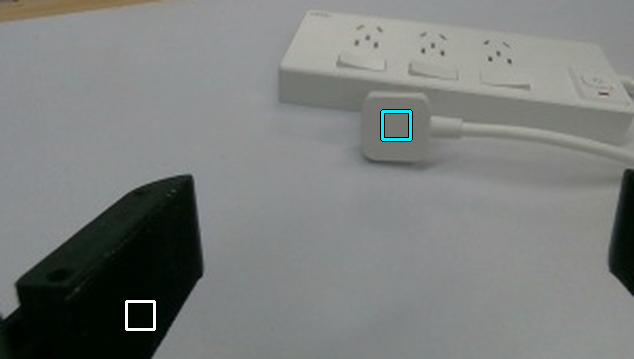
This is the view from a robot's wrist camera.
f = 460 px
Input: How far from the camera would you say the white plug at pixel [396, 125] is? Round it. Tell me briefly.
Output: Maybe 24 cm.
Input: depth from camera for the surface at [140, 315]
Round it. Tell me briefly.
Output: It's about 8 cm away.
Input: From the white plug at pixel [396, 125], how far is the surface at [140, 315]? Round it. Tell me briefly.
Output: About 18 cm, straight-line.
